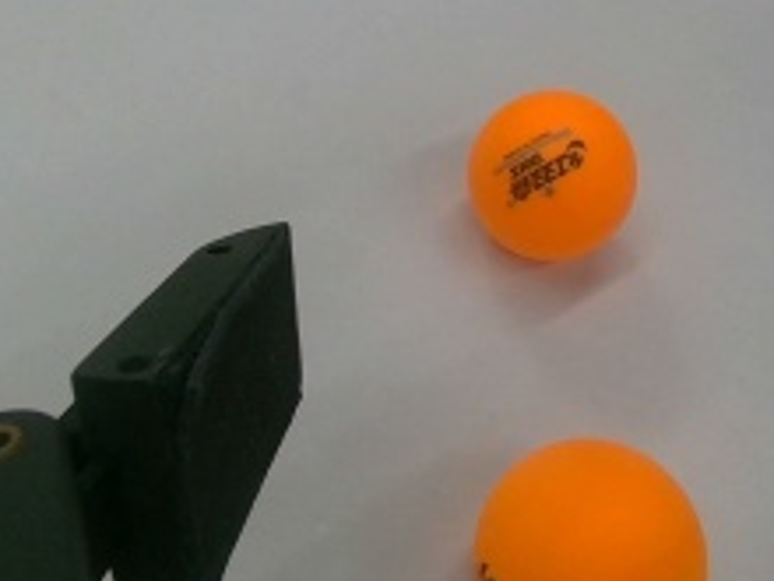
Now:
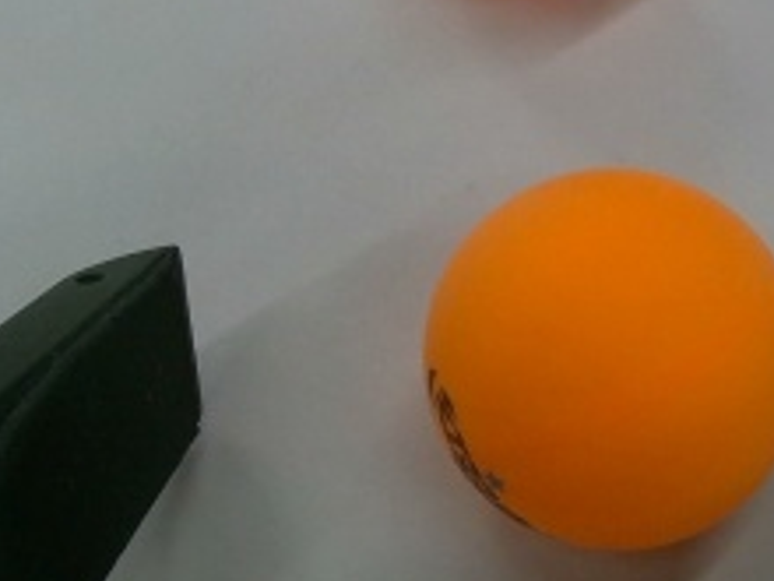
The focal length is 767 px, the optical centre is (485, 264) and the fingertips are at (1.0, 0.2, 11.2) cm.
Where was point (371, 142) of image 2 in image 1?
[424, 378]
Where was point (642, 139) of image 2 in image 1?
[612, 387]
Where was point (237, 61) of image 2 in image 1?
[331, 308]
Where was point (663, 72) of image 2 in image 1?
[628, 337]
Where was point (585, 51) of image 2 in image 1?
[575, 316]
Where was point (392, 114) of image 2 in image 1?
[439, 357]
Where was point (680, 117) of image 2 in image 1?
[639, 373]
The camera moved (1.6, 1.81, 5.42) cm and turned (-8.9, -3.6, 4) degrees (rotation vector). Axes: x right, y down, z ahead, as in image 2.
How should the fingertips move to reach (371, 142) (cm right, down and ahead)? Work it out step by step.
Match in image 1: (424, 378)
Lens distortion: small
With the camera's turn undone = (424, 378) rotated by (8.9, 3.6, -4) degrees = (477, 260)
Parallax in y = 260 - 142 = 118 px
Pixels from centre = 260 - 264 = -4 px
Depth = (focal length * move down - pixels from centre * move ahead) / parallax = (767 * 1.81 - (-4) * 5.42) / 118 = (1388.27 - (-21.68)) / 118 = 1409.95 / 118 = 11.9 cm
Right of the camera = (x - centre x) * depth / focal length = (371 - 485) * 11.9 / 767 = -1.8 cm
Down from the camera = (y - centre y) * depth / focal length = (142 - 264) * 11.9 / 767 = -1.9 cm
Offset = (right, down, depth) - fingertips = (-1.8, -1.9, 11.9) - (1.0, 0.2, 11.2) = (-2.8, -2.1, 0.7) cm
If I closed now, would that point be between the fingertips? maybe
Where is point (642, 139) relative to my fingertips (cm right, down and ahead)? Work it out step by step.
Match in image 1: (612, 387)
Lens distortion: small
With the camera's turn undone = (612, 387) rotated by (8.9, 3.6, -4) degrees = (665, 257)
Parallax in y = 257 - 139 = 118 px
Pixels from centre = 257 - 264 = -7 px
Depth = (focal length * move down - pixels from centre * move ahead) / parallax = (767 * 1.81 - (-7) * 5.42) / 118 = (1388.27 - (-37.94)) / 118 = 1426.21 / 118 = 12.1 cm
Right of the camera = (x - centre x) * depth / focal length = (642 - 485) * 12.1 / 767 = 2.5 cm
Down from the camera = (y - centre y) * depth / focal length = (139 - 264) * 12.1 / 767 = -2.0 cm
Offset = (right, down, depth) - fingertips = (2.5, -2.0, 12.1) - (1.0, 0.2, 11.2) = (1.5, -2.2, 0.9) cm
If I closed now, would that point be between the fingertips? no
